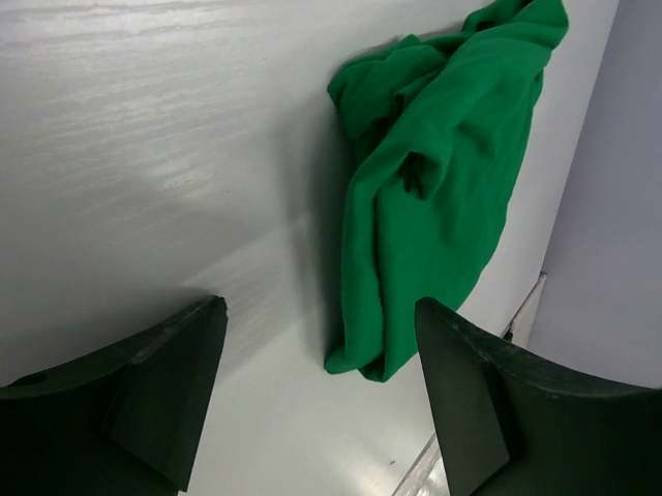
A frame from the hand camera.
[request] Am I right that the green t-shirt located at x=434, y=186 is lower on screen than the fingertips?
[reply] no
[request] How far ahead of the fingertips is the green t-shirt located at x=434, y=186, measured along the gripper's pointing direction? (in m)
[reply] 0.034 m
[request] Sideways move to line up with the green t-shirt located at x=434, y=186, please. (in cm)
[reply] 4.4 cm right
